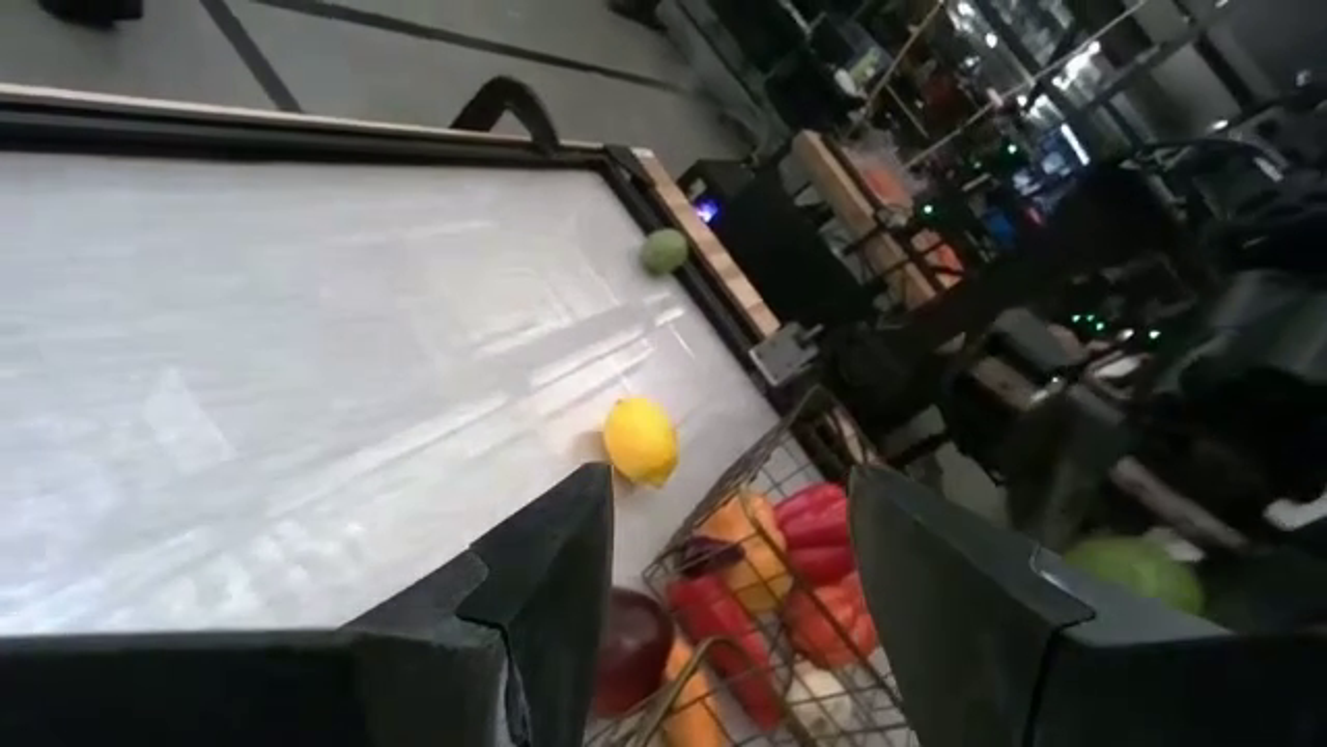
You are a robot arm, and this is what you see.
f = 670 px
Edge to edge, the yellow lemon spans 5.7 centimetres.
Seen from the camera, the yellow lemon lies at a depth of 49.5 centimetres.
